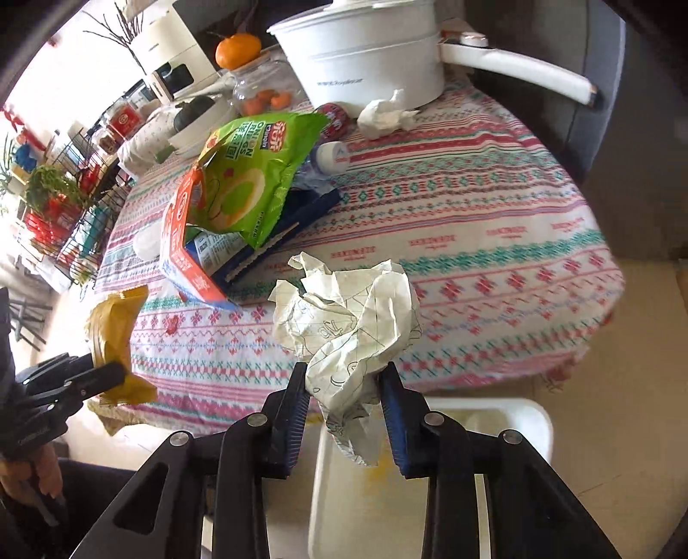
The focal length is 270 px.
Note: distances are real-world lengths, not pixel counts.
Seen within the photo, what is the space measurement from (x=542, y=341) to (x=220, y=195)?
0.987ft

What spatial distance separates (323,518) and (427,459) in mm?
223

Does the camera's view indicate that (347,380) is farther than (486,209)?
No

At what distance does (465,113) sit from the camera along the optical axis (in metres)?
0.264

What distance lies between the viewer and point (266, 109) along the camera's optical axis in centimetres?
39.5

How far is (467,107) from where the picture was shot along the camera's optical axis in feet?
0.870

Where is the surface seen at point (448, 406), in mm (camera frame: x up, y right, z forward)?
(-92, 90, 209)

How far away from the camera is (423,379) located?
0.177m

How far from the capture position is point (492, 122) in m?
0.247

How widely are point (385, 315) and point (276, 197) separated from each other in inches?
5.71

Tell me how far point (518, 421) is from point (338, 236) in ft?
0.843

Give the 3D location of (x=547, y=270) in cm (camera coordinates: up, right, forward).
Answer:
(2.6, 16.6, 17.1)

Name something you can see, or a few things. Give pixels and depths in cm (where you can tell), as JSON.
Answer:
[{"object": "white electric pot", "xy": [369, 56]}, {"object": "white bin", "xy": [529, 417], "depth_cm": 19.0}, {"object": "crumpled tissue", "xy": [382, 115], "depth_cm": 24.1}, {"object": "glass jar", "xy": [257, 86]}, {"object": "patterned cloth", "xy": [473, 224], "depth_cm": 20.9}]

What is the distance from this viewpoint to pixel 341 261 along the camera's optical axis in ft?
0.766

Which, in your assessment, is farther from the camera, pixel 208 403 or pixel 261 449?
pixel 208 403

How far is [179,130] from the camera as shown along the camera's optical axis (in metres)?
0.373

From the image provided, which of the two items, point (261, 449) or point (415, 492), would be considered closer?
point (261, 449)

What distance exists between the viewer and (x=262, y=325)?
9.13 inches
